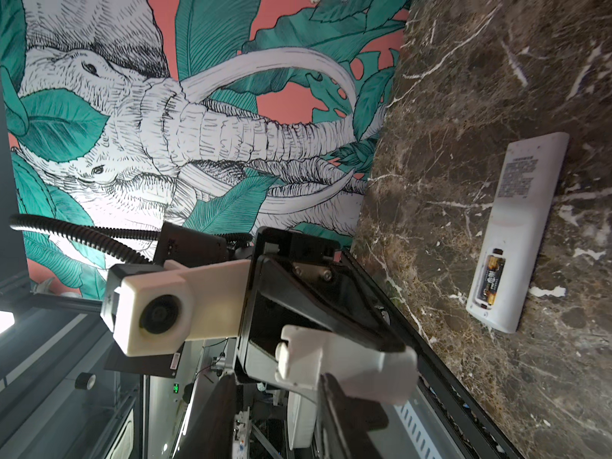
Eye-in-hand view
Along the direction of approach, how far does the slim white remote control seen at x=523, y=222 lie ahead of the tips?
~16.5 cm
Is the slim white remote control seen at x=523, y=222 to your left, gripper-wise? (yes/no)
No
